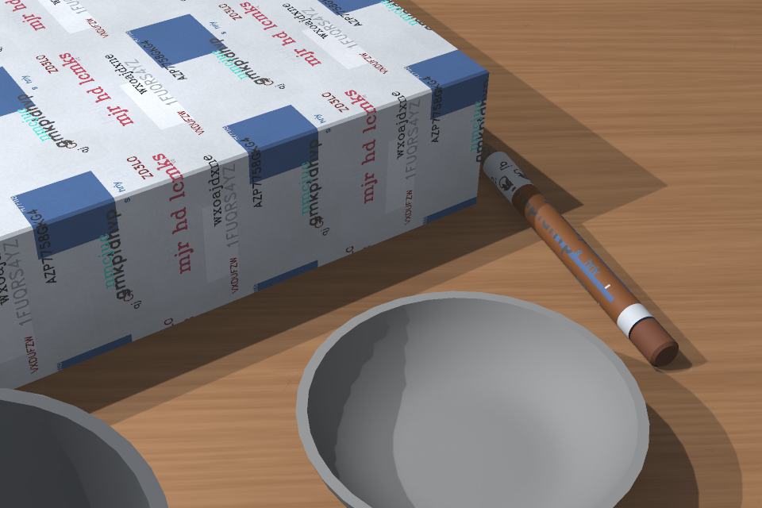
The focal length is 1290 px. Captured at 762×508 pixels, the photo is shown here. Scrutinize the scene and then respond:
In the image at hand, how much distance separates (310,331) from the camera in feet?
1.30

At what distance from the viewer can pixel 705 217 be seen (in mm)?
448

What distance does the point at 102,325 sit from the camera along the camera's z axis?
0.38 m

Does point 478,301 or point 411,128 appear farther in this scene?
point 411,128

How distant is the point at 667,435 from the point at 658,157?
14.0 cm

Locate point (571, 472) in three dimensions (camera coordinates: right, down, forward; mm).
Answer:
(51, 59, 348)

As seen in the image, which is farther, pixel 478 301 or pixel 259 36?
pixel 259 36

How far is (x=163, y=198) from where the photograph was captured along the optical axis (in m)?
0.36

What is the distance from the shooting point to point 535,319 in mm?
372

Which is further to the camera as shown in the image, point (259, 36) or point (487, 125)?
point (487, 125)

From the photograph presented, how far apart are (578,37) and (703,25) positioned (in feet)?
0.19

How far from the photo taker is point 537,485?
0.35 metres

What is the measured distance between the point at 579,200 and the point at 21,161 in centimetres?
19.3

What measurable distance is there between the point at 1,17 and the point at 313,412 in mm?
184

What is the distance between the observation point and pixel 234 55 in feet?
1.36

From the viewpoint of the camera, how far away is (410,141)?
0.41 m

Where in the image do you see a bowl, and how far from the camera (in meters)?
[471, 408], 0.368 meters

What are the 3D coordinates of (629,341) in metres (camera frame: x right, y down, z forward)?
(0.077, 0.027, 0.397)
